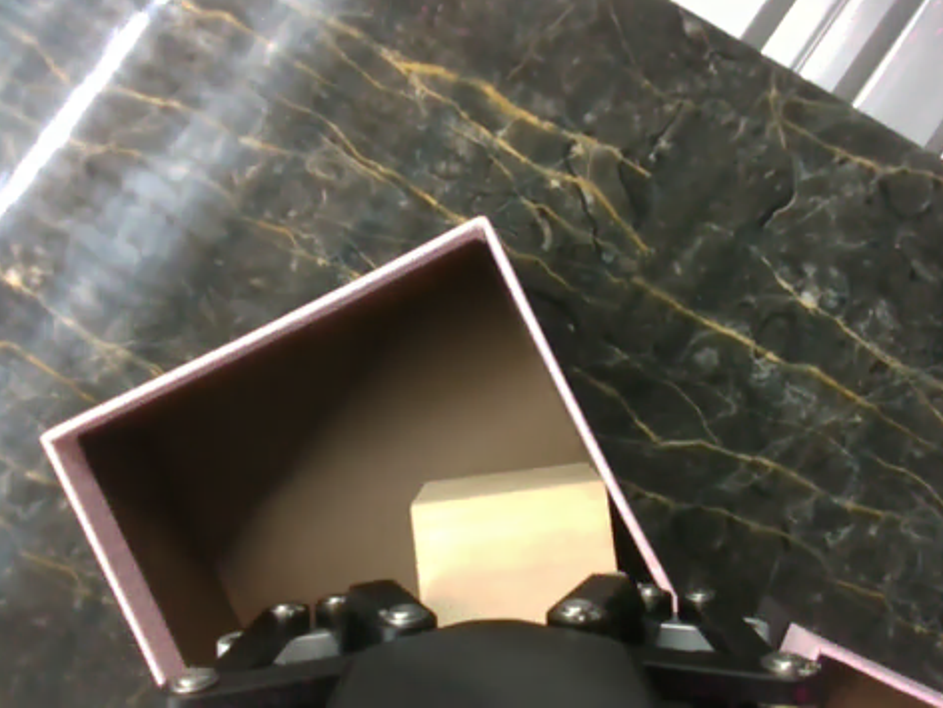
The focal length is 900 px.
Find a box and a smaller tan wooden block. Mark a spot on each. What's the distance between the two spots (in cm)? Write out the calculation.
Box: at (246, 471), depth ≈ 33.0 cm
Smaller tan wooden block: at (512, 529), depth ≈ 27.3 cm
Difference in the image plane ≈ 9.7 cm
Depth difference = 33.0 - 27.3 = 5.7 cm
Straight-line distance = √(difference in the image plane² + depth difference²) = √(9.7² + 5.7²) = 11.3 cm
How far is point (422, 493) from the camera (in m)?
0.305
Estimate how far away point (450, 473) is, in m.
0.330
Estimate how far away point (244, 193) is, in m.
0.337
